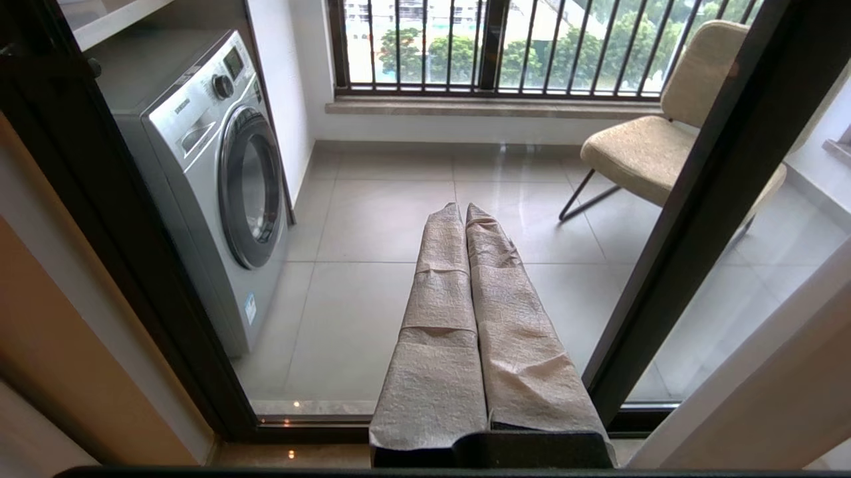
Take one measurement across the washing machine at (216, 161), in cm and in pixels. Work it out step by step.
Physical span ≈ 83.8 cm
Opposite edges: (155, 30), (275, 285)
Apparent span = √((275 - 155)² + (285 - 30)²) = 282 px
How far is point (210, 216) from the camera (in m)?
1.041
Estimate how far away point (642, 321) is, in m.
0.905
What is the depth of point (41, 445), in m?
0.813
